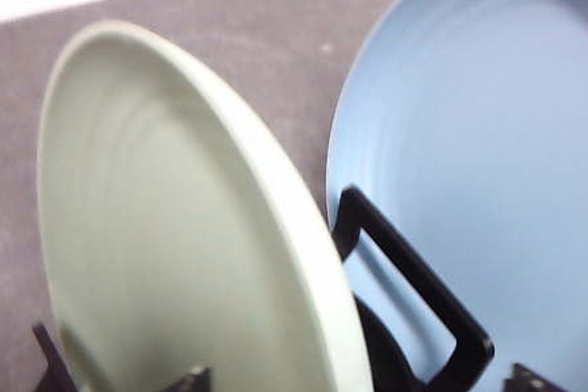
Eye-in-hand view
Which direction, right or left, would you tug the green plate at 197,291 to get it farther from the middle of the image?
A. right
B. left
B
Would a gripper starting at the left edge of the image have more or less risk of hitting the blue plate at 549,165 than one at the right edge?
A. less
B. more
A
